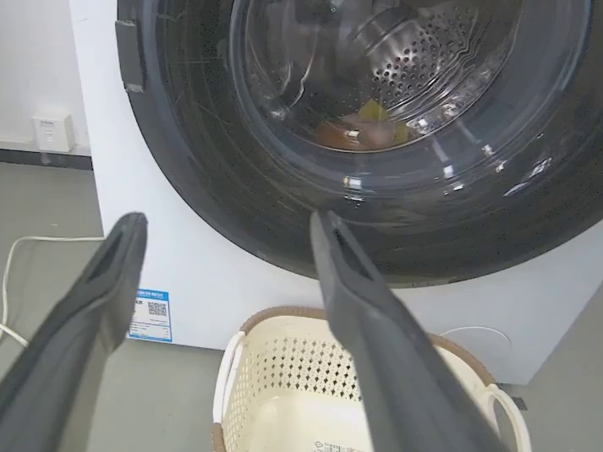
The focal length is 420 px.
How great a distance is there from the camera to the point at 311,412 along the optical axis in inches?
23.72

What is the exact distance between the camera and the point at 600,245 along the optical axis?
19.99 inches

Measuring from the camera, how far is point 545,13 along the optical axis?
386 mm

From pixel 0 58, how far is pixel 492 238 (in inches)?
43.87

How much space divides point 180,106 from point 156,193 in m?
0.127

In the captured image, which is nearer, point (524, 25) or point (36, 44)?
point (524, 25)

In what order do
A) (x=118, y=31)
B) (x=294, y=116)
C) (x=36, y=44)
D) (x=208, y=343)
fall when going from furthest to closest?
1. (x=36, y=44)
2. (x=208, y=343)
3. (x=294, y=116)
4. (x=118, y=31)

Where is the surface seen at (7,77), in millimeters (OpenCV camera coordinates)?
(-742, -376, 915)

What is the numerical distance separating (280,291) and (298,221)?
0.146 metres

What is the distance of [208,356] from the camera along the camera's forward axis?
65.0 centimetres

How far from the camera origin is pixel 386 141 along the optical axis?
467 millimetres

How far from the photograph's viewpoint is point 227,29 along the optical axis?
0.374m

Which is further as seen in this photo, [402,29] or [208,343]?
[208,343]

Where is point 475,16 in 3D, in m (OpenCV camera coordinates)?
(0.162, -0.197, 0.399)

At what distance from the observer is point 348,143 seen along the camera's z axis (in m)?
0.468

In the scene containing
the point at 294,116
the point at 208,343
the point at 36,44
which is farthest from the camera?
the point at 36,44

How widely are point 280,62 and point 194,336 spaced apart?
0.413 meters

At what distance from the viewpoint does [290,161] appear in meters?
0.463

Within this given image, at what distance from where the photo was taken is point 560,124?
0.400m

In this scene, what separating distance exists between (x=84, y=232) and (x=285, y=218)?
0.620m

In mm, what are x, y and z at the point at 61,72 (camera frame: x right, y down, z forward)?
(-589, -378, 914)

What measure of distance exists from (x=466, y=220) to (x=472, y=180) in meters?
0.042

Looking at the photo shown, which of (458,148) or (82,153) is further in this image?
(82,153)
